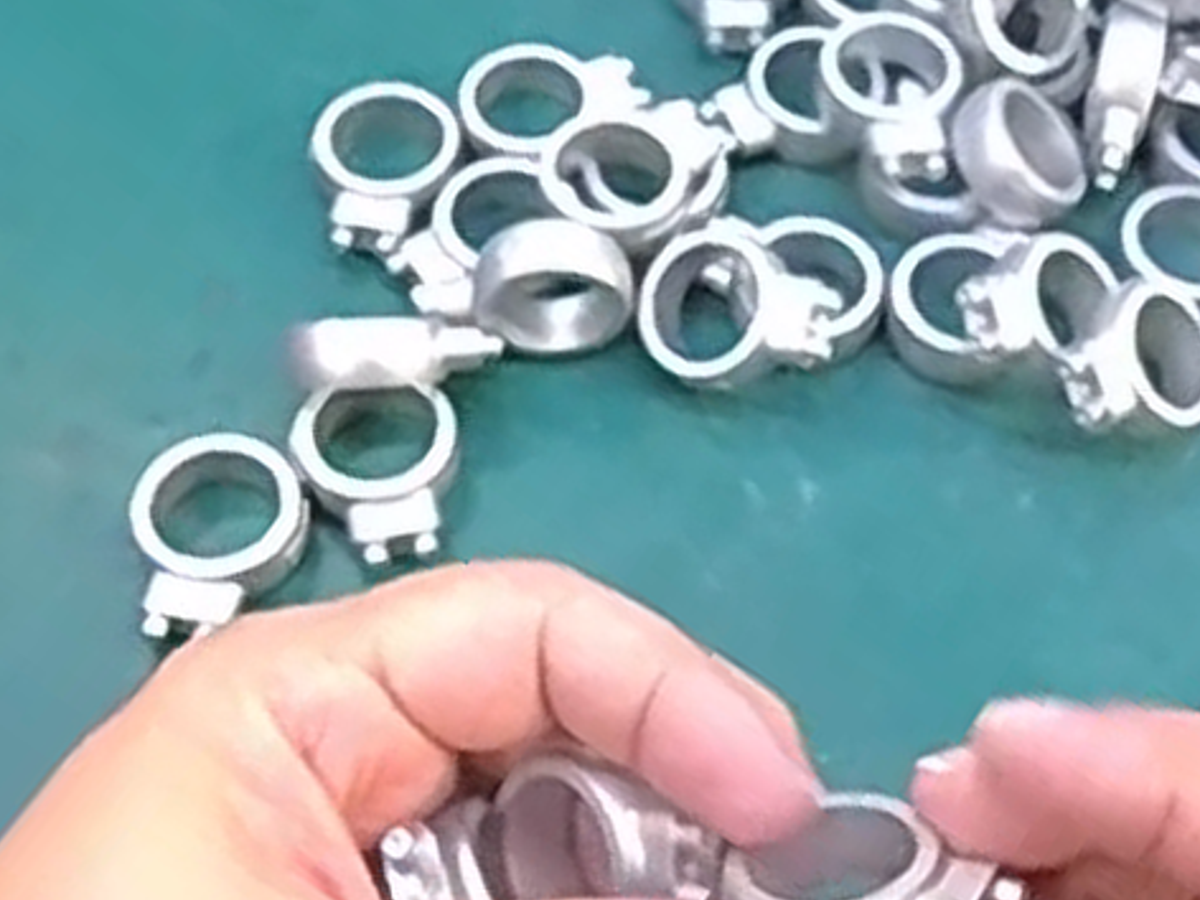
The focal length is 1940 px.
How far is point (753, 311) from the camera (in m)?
0.32
